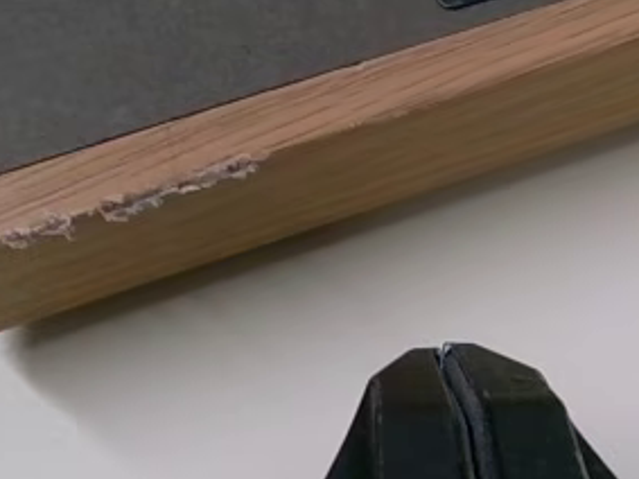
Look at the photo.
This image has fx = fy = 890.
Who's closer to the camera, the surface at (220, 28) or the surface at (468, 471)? The surface at (468, 471).
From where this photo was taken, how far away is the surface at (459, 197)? 133 mm.
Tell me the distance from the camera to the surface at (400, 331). 122 mm.
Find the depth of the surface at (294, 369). 120 mm.
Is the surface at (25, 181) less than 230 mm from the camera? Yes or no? Yes.
